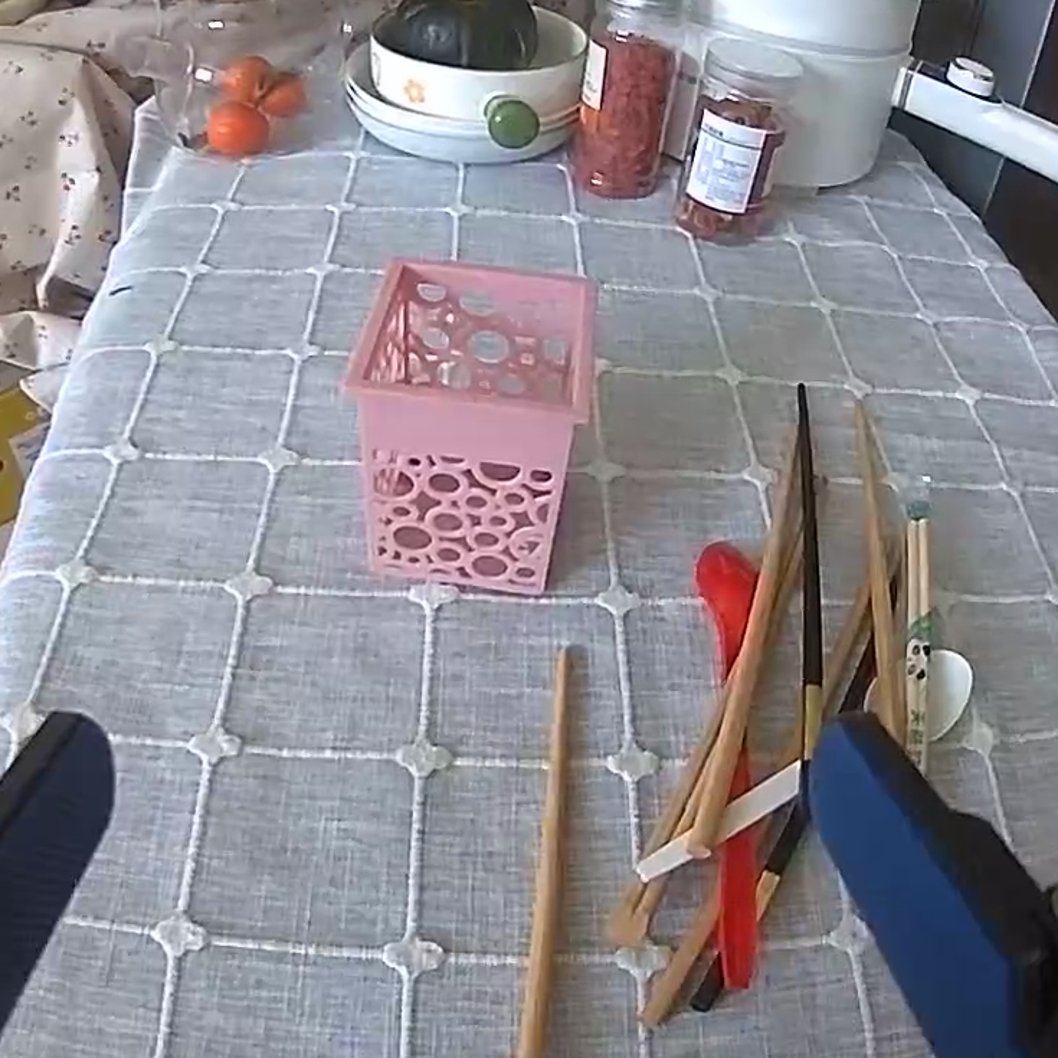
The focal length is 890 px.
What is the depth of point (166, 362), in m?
0.42
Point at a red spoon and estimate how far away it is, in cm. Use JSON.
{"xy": [724, 577], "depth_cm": 33.9}
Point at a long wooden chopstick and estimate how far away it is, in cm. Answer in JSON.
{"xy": [556, 766], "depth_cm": 28.2}
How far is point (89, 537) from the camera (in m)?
0.34
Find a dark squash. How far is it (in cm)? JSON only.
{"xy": [468, 19], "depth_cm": 51.9}
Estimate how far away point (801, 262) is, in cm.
51.0
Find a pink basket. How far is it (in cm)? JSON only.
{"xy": [461, 402], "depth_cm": 26.8}
